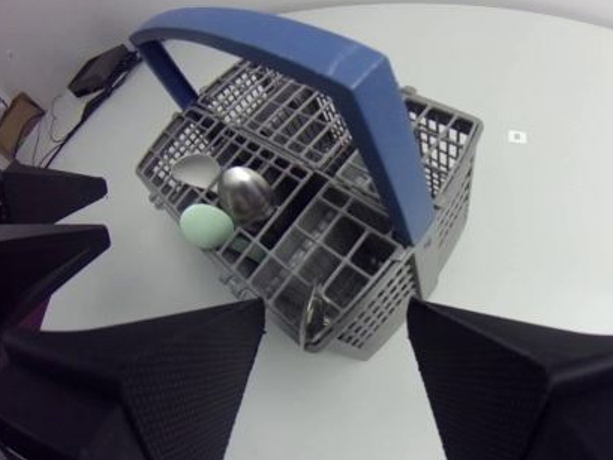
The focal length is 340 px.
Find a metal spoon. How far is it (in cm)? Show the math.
Position in the image: (243, 191)
Endpoints: (225, 211), (263, 179)
Size in pixels = √((263 − 225)² + (211 − 179)²) = 50 px
Actual size ≈ 2.6 cm
Depth = focal length × actual size / size in pixels = 340 × 2.6 / 50 = 17.7 cm
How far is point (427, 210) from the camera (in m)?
0.140
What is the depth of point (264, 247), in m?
0.171
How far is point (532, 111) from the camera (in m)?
0.303
